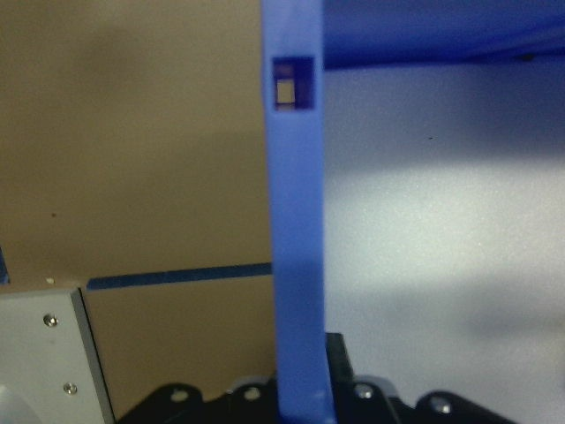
> Which is nearer to the camera, would you say: the spot at (x=449, y=230) or the spot at (x=90, y=35)?
[A] the spot at (x=90, y=35)
[B] the spot at (x=449, y=230)
B
> Judging by depth only, is the spot at (x=228, y=301) nearer to the viewer than the spot at (x=399, y=210)?
[A] Yes
[B] No
B
> The spot at (x=63, y=403) vs the spot at (x=466, y=243): is the first one nearer the camera?
[A] Yes
[B] No
B
